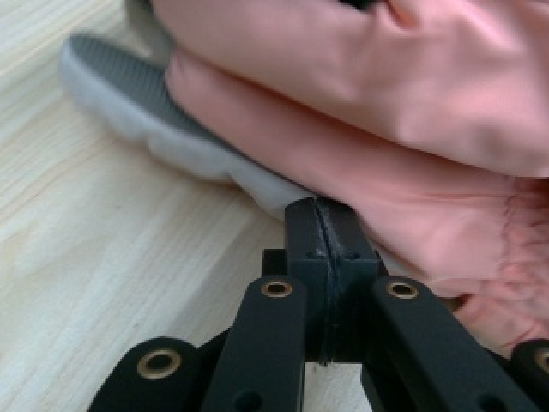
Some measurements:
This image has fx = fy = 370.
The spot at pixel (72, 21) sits 16.3 cm from the camera.
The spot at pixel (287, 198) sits 10.3 cm from the camera.
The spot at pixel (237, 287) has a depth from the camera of 11.9 cm.
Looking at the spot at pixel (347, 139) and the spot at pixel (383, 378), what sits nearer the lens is the spot at pixel (383, 378).
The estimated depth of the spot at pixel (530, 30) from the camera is 7.4 cm.
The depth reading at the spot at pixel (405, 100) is 8.0 cm.
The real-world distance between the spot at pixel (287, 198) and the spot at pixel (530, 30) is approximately 6.6 cm.
